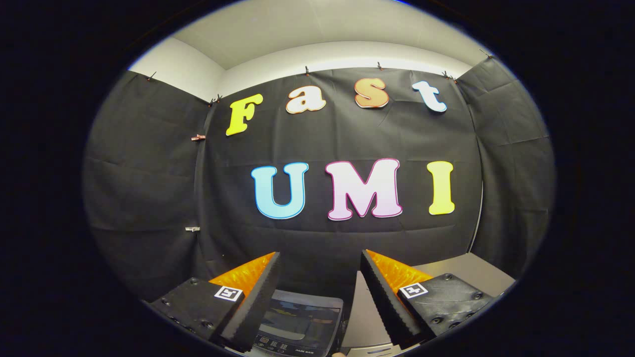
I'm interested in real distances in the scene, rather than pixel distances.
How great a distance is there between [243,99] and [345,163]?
3.053ft

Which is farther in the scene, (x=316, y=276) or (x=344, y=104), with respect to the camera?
(x=344, y=104)

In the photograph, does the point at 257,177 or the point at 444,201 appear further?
the point at 257,177

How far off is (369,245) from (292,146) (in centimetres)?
67.7

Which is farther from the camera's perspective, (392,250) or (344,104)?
(344,104)

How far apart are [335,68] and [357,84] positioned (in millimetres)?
270

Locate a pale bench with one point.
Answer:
(467, 271)

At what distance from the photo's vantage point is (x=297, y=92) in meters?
0.88

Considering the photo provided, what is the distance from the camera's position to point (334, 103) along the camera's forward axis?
2.667 ft

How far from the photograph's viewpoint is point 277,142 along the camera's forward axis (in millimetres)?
852

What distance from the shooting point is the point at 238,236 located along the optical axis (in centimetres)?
82.3

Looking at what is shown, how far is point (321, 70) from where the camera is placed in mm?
882

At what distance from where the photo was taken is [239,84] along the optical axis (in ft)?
4.50

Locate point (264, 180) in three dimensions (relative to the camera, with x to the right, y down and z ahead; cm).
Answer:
(-28.0, 1.2, 83.3)

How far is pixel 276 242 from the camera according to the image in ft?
2.52

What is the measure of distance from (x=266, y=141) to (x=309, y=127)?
0.850ft

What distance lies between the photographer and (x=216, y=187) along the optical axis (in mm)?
908

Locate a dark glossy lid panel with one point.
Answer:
(305, 316)

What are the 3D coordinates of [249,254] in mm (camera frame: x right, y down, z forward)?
(-398, 495, 792)
